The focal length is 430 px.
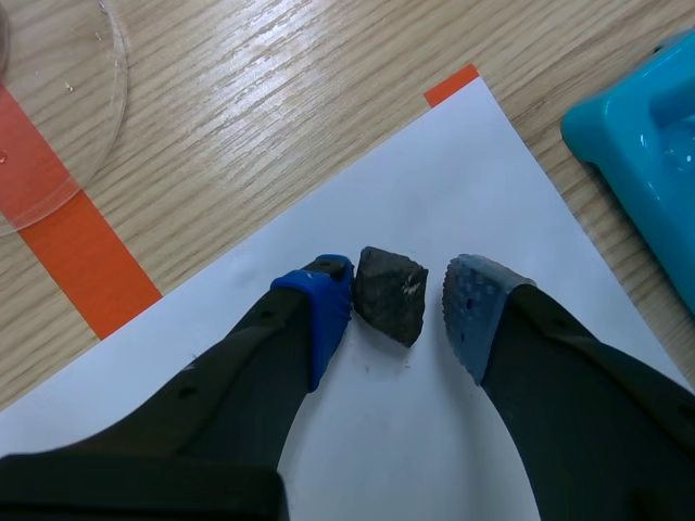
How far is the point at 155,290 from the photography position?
11.7 centimetres

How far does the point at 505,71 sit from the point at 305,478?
137 millimetres

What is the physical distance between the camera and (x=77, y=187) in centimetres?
11.5

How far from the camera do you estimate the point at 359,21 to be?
5.02 inches

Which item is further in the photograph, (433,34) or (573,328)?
(433,34)

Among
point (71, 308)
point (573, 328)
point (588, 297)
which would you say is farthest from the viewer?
point (588, 297)

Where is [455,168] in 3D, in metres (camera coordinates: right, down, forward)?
(0.032, -0.030, 0.130)

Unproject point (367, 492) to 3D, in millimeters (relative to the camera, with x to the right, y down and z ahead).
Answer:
(5, 65, 123)

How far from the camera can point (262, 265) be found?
0.121 meters

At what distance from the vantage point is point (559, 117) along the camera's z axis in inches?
5.34

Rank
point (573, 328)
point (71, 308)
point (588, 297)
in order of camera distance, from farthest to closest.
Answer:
point (588, 297) → point (71, 308) → point (573, 328)

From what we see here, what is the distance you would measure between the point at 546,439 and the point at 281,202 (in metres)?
0.090

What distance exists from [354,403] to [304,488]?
0.028 meters

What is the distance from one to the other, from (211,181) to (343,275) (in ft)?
0.150

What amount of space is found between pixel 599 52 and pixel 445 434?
132 mm

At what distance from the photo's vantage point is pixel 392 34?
129mm

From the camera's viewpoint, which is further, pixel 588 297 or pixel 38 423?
pixel 588 297

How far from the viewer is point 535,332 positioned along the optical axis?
0.095m

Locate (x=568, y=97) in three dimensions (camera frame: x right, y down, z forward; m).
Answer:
(0.070, -0.055, 0.136)

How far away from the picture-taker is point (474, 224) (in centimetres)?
13.0

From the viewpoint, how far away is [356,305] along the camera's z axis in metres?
0.135

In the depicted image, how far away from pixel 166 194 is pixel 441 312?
0.281 ft

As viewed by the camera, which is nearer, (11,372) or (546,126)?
(11,372)
